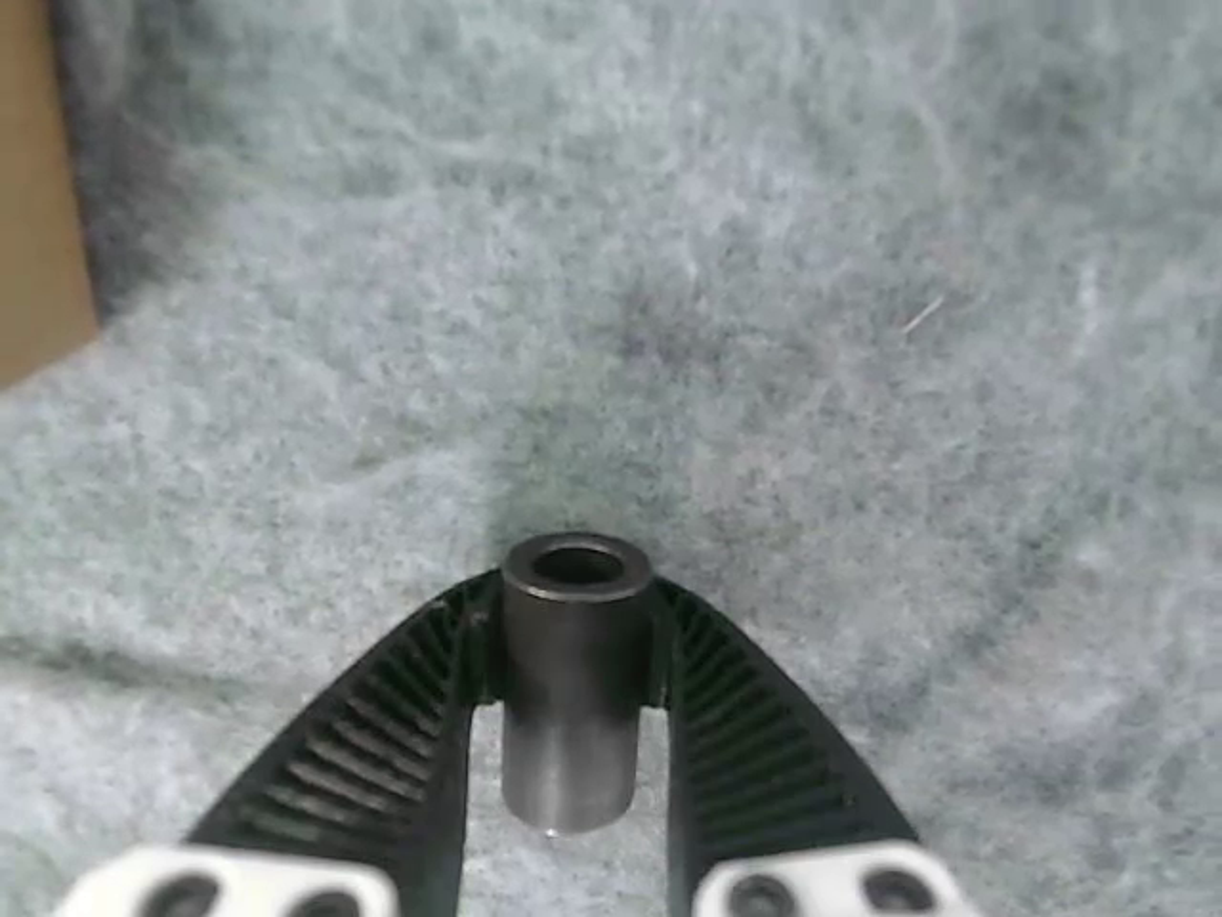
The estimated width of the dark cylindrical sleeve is 2 cm.
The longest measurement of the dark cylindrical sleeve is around 4 cm.
